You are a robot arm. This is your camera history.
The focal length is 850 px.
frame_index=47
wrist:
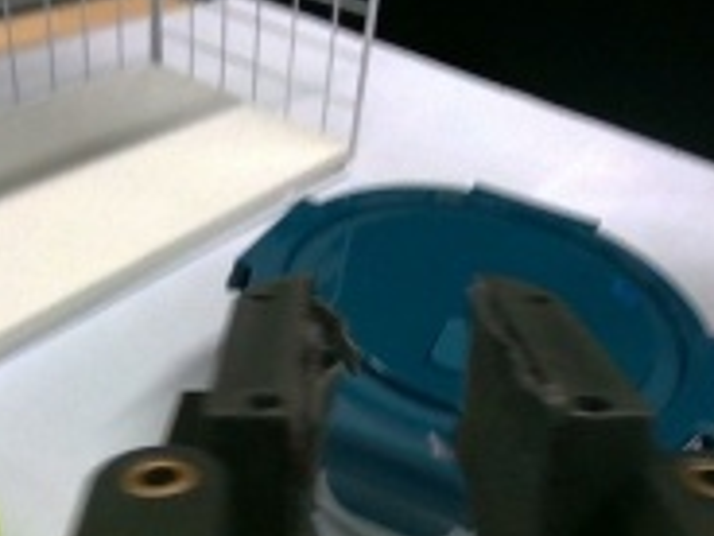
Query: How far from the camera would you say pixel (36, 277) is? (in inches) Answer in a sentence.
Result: It's about 13.2 in away.
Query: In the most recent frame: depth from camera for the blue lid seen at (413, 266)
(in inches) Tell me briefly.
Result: Depth: 11.1 in.
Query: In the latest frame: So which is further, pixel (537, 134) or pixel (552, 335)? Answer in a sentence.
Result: Pixel (537, 134) is further.
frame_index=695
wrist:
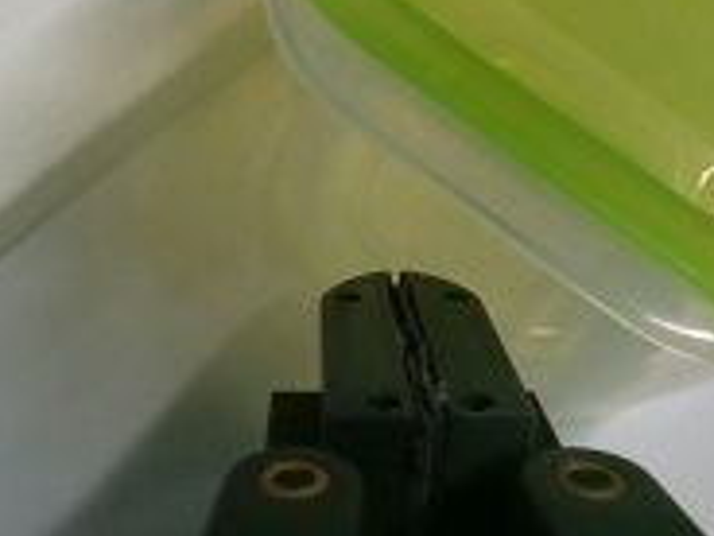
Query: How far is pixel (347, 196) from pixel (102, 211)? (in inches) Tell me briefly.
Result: Estimated: 1.6 in.
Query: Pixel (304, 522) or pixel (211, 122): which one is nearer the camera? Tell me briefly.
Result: Closer: pixel (304, 522)
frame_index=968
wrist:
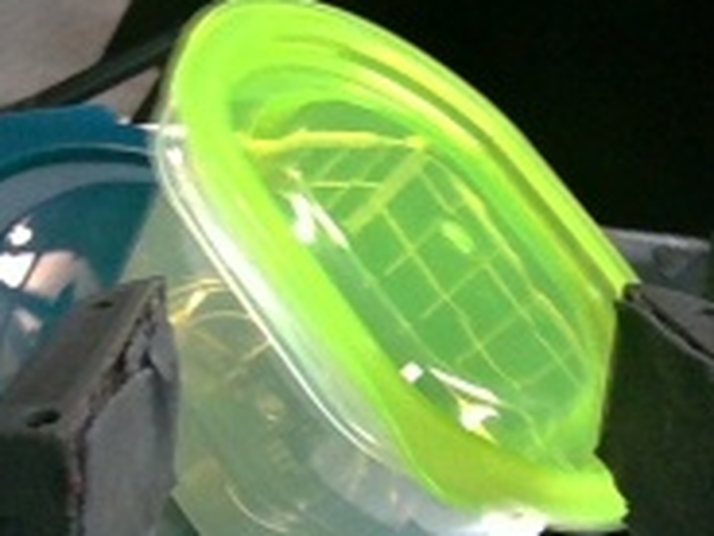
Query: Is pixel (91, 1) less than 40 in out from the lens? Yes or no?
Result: No
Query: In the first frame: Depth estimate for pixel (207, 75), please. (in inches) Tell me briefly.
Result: Estimated at 21.7 in.
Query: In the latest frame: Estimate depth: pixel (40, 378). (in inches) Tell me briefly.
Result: Looks like 3.0 in.
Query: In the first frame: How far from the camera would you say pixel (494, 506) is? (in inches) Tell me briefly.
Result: 3.7 in, roughly.
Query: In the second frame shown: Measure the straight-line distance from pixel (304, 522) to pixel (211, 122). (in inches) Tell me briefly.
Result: Looks like 3.7 in.
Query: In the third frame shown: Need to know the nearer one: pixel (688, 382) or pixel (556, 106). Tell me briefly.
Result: Pixel (688, 382), by the look of it.
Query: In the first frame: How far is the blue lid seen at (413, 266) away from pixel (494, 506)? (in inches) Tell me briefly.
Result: Close to 7.5 in.
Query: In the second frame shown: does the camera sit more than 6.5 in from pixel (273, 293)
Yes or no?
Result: No
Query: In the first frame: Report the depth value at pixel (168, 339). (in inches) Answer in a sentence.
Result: Pixel (168, 339) sits about 13.2 in away.
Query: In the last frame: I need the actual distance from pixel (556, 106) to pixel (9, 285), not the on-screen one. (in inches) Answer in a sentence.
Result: It's about 42.7 in.
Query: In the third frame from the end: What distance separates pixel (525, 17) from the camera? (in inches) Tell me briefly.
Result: 45.8 in, roughly.
